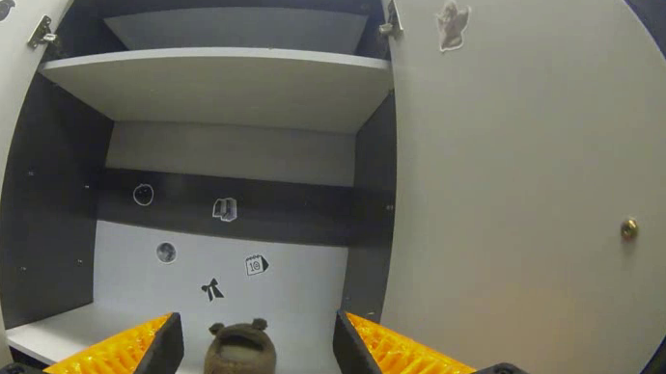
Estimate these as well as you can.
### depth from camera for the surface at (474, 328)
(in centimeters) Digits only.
15.3

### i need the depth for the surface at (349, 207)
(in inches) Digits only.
21.7

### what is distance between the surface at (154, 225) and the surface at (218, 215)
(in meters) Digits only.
0.121

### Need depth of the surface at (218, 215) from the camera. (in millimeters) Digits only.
505

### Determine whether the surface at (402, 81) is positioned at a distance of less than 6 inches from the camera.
no

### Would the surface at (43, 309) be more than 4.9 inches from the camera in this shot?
yes

